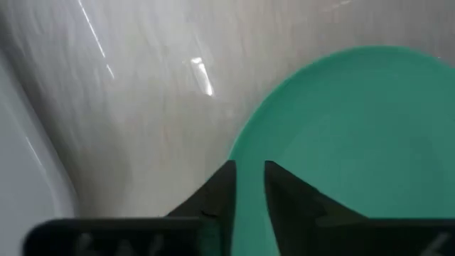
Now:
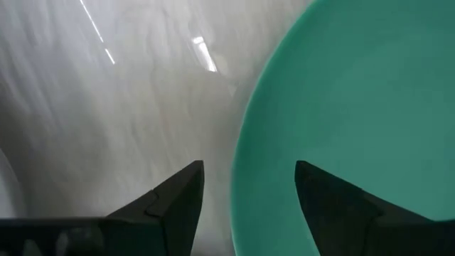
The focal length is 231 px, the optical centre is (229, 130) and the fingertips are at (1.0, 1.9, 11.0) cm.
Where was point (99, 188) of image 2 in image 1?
[124, 192]
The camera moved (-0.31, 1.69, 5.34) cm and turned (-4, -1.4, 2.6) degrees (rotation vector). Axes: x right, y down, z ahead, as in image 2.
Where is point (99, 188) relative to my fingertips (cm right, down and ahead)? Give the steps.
In image 1: (124, 192)
Lens distortion: small
With the camera's turn undone = (124, 192) rotated by (4, 1.4, -2.6) degrees = (135, 179)
Disparity in x = 135 − 99 = 36 px
Pixels from centre = 135 − 229 = -94 px
Depth = (focal length × move right − pixels from centre × move ahead) ÷ disparity = (231 × (-0.31) − (-94) × 5.34) ÷ 36 = (-71.61 − (-501.96)) ÷ 36 = 430.35 ÷ 36 = 12.0 cm
Right of the camera = (x − centre x) × depth ÷ focal length = (99 − 229) × 12.0 ÷ 231 = -6.8 cm
Down from the camera = (y − centre y) × depth ÷ focal length = (188 − 130) × 12.0 ÷ 231 = 3.0 cm
From the fingertips = (right, down, depth) − fingertips = (-6.8, 3.0, 12.0) − (1.0, 1.9, 11.0) = (-7.8, 1.1, 1.0) cm
Between the fingers? no
